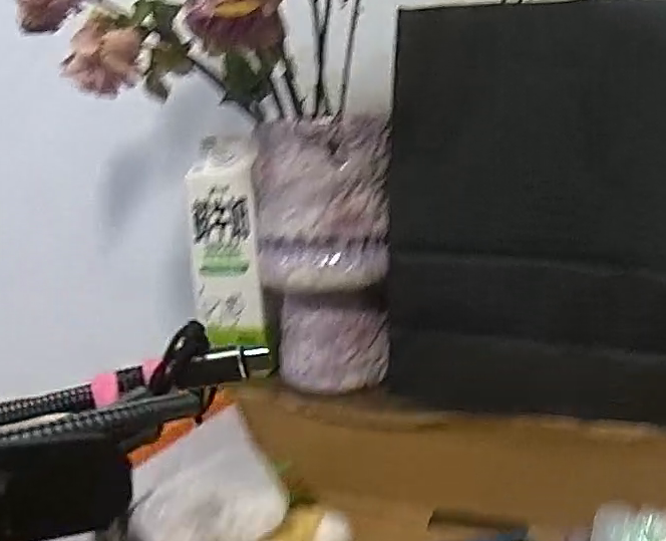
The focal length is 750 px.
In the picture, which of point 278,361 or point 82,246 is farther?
point 82,246

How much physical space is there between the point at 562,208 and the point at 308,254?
22.0cm

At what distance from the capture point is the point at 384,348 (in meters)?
0.682

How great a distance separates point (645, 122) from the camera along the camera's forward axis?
0.486 m

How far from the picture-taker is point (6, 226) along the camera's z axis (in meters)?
1.087

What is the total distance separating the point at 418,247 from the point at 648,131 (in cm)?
20.5

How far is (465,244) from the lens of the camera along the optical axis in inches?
22.83

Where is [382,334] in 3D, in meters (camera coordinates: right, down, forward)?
(0.045, 0.058, 0.679)

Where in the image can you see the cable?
(112,400)

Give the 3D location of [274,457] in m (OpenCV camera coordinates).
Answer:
(-0.040, 0.118, 0.472)

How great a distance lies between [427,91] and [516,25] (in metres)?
0.087

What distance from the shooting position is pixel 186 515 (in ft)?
1.025

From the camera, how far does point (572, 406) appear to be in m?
0.543

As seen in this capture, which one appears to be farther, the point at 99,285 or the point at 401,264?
the point at 99,285

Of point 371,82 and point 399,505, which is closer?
point 399,505

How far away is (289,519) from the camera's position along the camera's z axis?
13.32 inches

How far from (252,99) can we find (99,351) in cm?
50.7

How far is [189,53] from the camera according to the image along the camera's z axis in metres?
0.656
